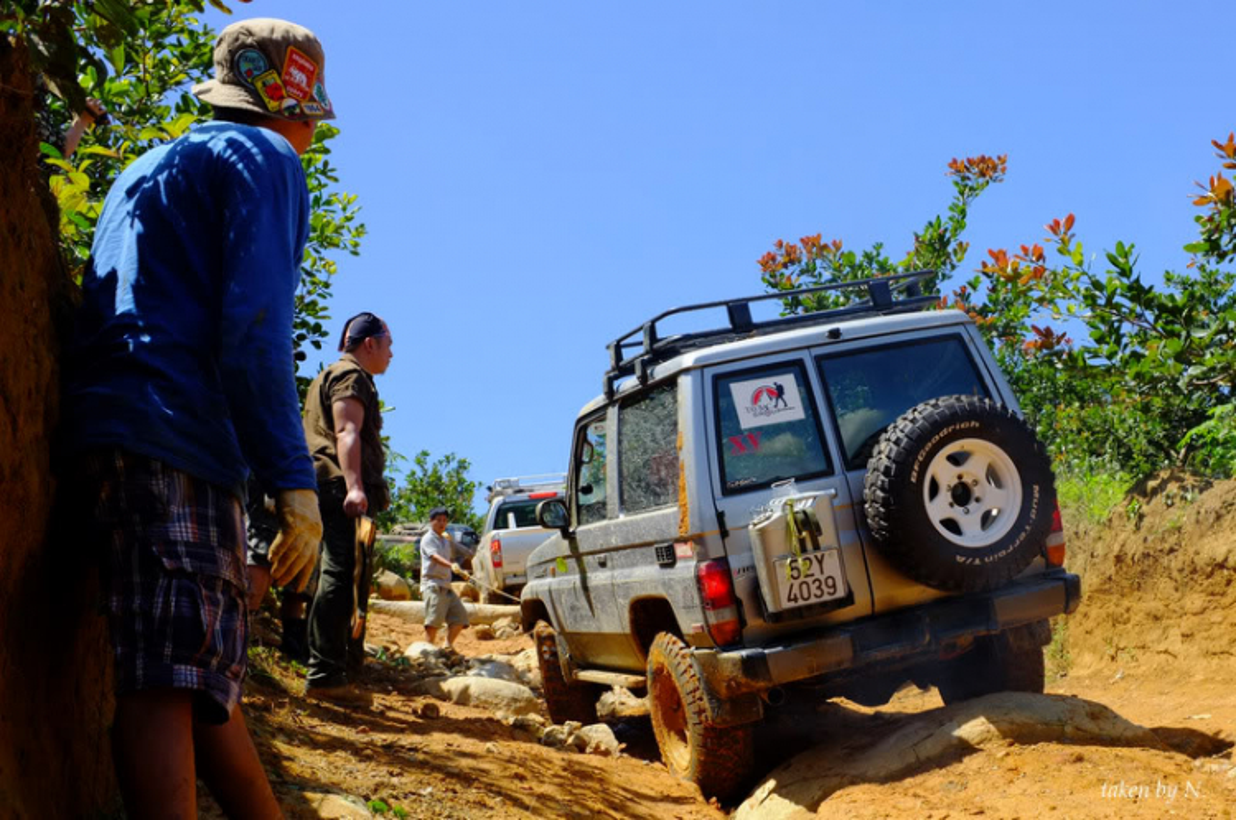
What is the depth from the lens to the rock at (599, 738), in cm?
670.7
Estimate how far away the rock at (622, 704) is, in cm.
803.9
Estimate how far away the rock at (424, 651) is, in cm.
970.3
